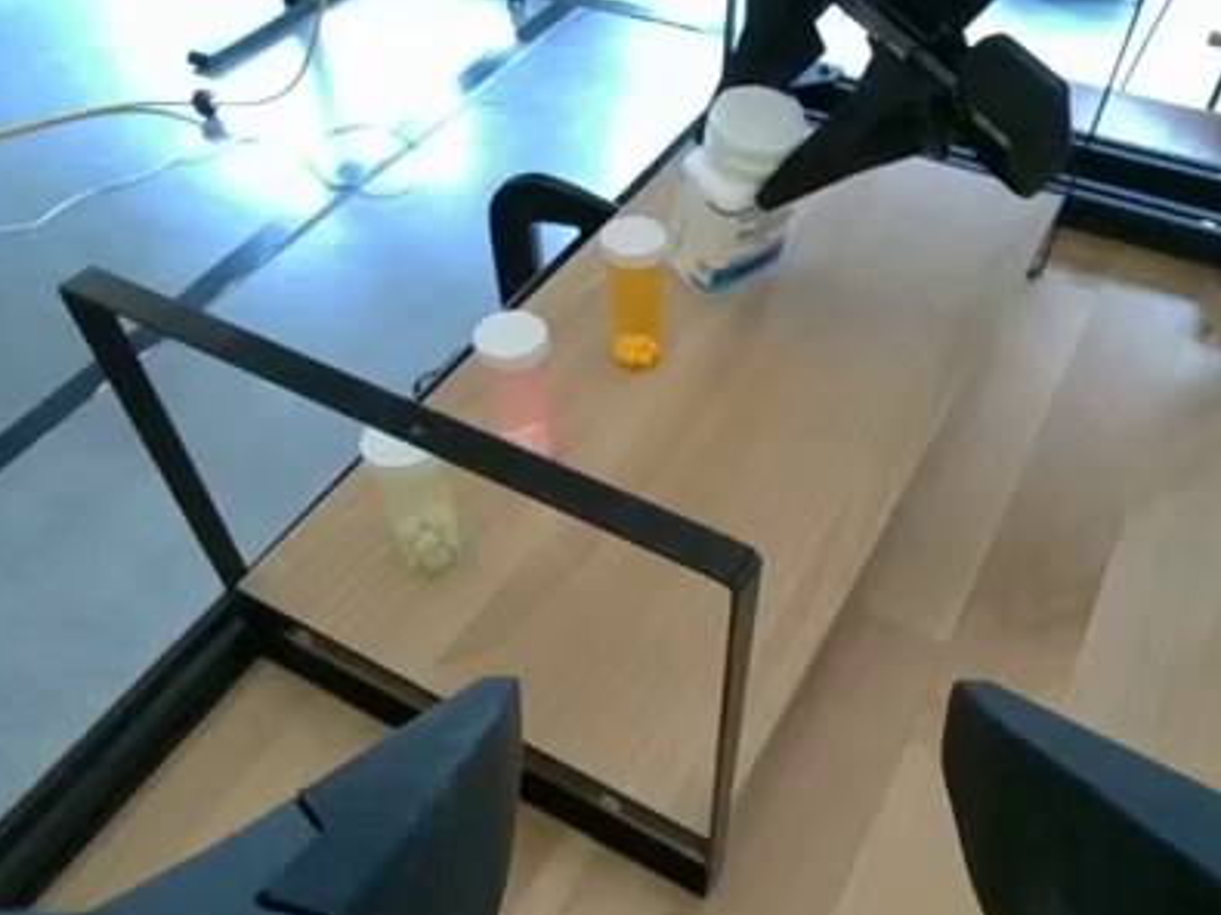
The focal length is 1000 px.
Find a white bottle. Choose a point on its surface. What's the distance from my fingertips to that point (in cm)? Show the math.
Where the fingertips would meet: pixel (731, 737), depth ≈ 11.0 cm
White bottle: pixel (731, 239), depth ≈ 44.8 cm
Ahead = object depth − fingertip depth = 44.8 − 11.0 = 33.8 cm
Right of the fingertips ≈ 3.1 cm
Down from the fingertips ≈ -16.4 cm
Straight-line distance = √(ahead² + right² + down²) = √(33.8² + 3.1² + (-16.4)²) = 37.7 cm
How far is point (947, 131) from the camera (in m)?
0.392
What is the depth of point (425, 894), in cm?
7.7
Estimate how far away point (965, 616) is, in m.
0.411
